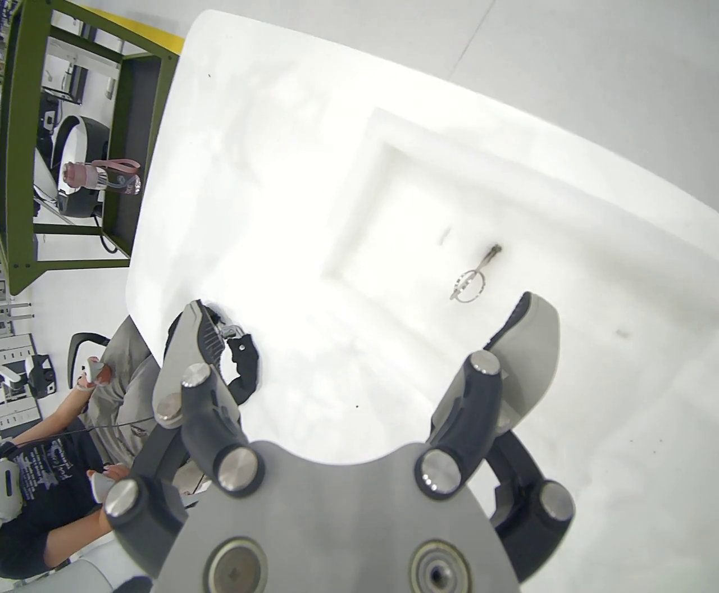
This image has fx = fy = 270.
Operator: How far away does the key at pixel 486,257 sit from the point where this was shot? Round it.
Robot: 8 inches
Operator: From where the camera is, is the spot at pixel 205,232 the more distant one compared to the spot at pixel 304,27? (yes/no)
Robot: no
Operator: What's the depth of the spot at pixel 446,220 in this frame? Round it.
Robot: 8 inches
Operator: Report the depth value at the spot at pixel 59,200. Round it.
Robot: 68 inches
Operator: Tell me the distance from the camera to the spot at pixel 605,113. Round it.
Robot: 23 inches
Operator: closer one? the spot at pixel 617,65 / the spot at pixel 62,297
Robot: the spot at pixel 617,65
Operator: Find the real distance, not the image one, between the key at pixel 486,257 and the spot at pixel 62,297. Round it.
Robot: 170 inches
